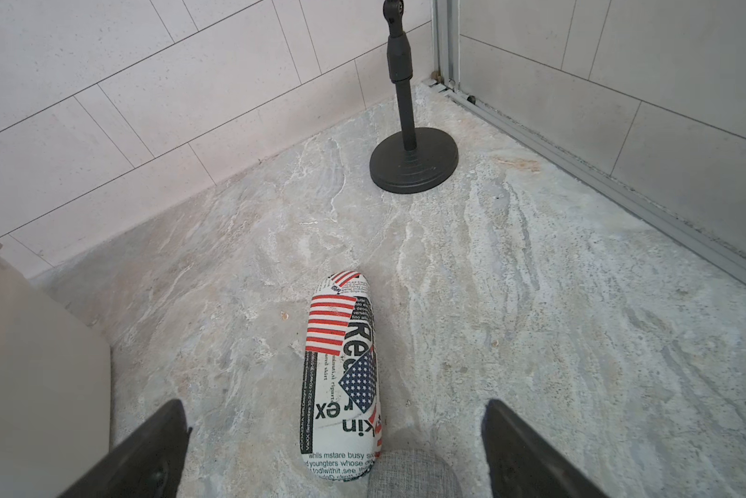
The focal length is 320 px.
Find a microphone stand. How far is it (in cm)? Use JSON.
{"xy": [412, 163], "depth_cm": 40.1}
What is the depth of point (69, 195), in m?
0.525
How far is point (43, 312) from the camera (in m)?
0.304
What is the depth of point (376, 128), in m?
0.510
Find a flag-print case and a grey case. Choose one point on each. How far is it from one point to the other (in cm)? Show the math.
Flag-print case: at (342, 372), depth ~ 24.5 cm
Grey case: at (411, 476), depth ~ 20.2 cm
Difference in the image plane ~ 6.0 cm
Depth difference = 24.5 - 20.2 = 4.3 cm
Distance = sqrt(difference in the image plane**2 + depth difference**2) = sqrt(6.0**2 + 4.3**2) = 7.4 cm
